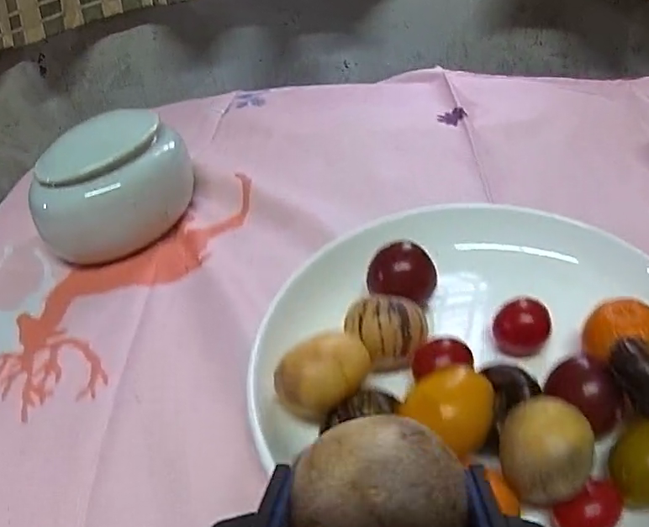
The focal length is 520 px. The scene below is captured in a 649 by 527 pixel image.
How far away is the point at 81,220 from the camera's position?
0.350 m

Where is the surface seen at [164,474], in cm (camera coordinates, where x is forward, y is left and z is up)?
(23.5, 8.3, -10.2)

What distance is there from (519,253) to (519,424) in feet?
0.530

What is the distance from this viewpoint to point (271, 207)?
39.5 cm

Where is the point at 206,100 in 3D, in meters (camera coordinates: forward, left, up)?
(0.585, 0.141, 0.196)

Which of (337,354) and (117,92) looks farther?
(117,92)

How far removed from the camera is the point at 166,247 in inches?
15.09

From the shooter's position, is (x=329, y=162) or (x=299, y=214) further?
(x=329, y=162)

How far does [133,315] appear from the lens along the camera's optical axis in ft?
1.070

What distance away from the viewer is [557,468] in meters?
0.166

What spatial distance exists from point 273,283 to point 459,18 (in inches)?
32.60

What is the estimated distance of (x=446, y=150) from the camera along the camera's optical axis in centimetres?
43.4

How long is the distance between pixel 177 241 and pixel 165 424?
0.167 metres

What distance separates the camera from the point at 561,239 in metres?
0.310

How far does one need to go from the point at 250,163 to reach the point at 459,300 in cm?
23.6

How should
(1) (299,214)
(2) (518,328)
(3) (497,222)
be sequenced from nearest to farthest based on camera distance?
1. (2) (518,328)
2. (3) (497,222)
3. (1) (299,214)

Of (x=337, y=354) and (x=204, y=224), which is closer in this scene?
(x=337, y=354)

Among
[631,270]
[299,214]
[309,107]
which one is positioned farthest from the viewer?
[309,107]

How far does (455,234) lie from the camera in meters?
0.326

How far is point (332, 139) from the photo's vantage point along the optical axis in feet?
1.530

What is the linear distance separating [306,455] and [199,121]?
1.620 feet

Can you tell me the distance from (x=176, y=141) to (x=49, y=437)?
24.1 centimetres

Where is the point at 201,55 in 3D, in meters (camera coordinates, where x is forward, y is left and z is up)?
(0.967, 0.252, 0.425)
